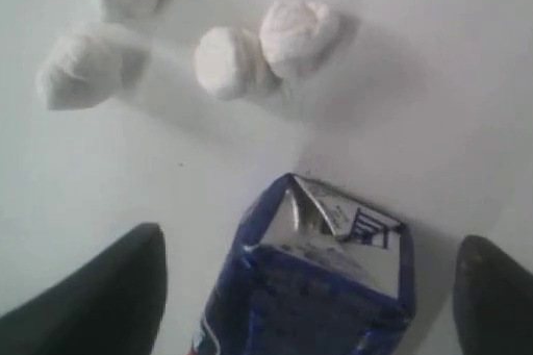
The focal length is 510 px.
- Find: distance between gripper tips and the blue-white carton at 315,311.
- 1.0 cm
